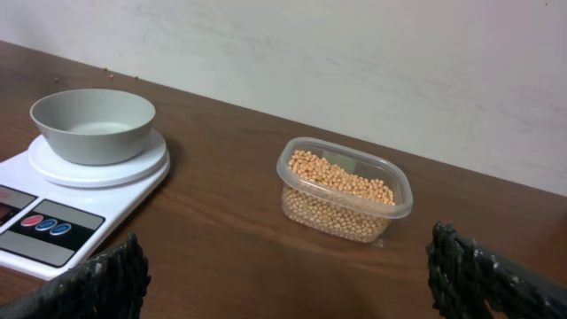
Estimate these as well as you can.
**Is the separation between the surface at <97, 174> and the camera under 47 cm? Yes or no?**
Yes.

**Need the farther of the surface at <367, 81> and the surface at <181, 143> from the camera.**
The surface at <367, 81>.

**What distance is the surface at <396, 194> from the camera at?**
34.6 cm.

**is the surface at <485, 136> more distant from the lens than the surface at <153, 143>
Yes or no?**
Yes.

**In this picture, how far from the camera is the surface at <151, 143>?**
36.2 cm.

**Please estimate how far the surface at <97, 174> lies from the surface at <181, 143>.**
16.3 cm.

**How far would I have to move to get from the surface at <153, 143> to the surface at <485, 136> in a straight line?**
60.8 cm.

